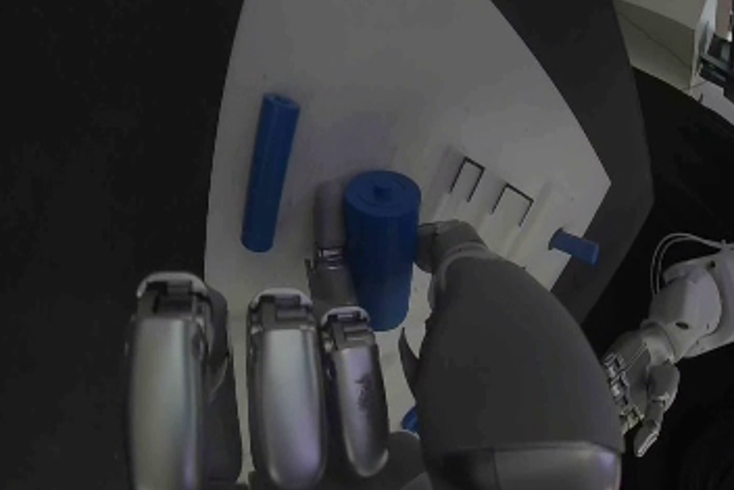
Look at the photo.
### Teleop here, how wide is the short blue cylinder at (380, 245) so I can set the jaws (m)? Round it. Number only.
0.03

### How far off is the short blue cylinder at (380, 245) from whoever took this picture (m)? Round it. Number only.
0.11

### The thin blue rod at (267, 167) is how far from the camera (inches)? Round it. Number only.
4

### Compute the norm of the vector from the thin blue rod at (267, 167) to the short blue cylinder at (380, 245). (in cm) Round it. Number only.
5

